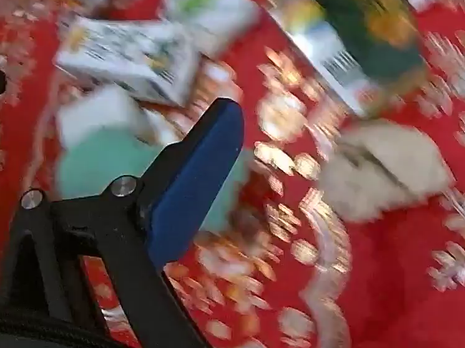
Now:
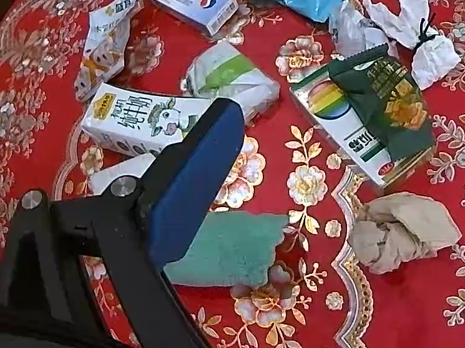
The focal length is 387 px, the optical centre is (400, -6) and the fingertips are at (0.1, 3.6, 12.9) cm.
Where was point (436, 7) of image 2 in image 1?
out of view
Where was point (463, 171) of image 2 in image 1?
[459, 101]
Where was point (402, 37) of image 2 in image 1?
out of view
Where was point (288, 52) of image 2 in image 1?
out of view
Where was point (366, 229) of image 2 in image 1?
[336, 164]
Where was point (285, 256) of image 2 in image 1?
[253, 198]
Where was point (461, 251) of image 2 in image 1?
[454, 197]
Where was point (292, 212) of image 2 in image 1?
[258, 144]
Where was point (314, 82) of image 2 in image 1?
[292, 1]
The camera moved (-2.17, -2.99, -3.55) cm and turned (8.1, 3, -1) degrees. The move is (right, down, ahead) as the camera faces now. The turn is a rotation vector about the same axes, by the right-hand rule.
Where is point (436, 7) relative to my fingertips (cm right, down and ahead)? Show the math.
Same point in image 1: out of view, so can't triangulate
Depth ≈ 39.0 cm
Right of the camera = (x - centre x) · depth / focal length = (436 - 400) · 39.0 / 387 = 3.6 cm
Down from the camera = (y - centre y) · depth / focal length = (7 - (-6)) · 39.0 / 387 = 1.3 cm
From the fingertips = (right, down, depth) - fingertips = (3.6, 1.3, 39.0) - (0.1, 3.6, 12.9) = (3.5, -2.3, 26.1) cm
Between the fingers? no
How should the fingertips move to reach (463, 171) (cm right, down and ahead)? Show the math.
Same point in image 1: (459, 101)
Lens distortion: too large to triangulate
Depth ≈ 25.7 cm
Right of the camera ≈ 4.5 cm
Down from the camera ≈ 12.9 cm
From the fingertips = (right, down, depth) - fingertips = (4.5, 12.9, 25.7) - (0.1, 3.6, 12.9) = (4.4, 9.3, 12.8) cm
Between the fingers? no
